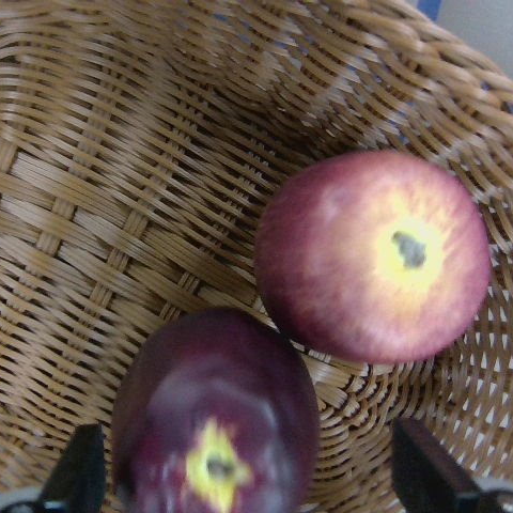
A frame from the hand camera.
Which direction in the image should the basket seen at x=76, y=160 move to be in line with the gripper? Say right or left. Right.
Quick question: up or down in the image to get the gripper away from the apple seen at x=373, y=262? Down.
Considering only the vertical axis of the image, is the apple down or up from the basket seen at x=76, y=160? Down.
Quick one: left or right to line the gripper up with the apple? Right.
